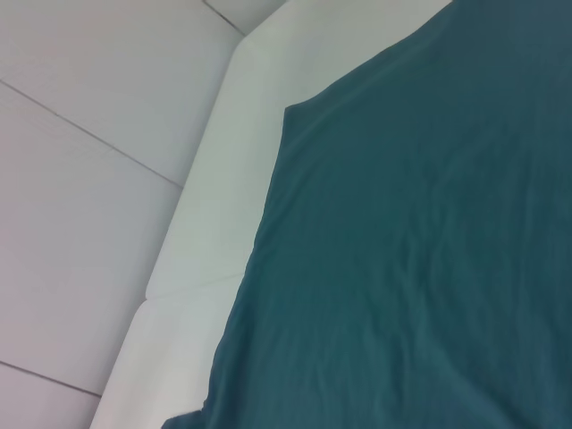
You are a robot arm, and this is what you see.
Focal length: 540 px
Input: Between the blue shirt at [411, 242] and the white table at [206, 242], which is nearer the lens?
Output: The blue shirt
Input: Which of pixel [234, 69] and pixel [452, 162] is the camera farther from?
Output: Pixel [234, 69]
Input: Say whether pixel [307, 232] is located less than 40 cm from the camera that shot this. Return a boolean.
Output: False
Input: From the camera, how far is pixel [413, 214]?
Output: 47.9 cm
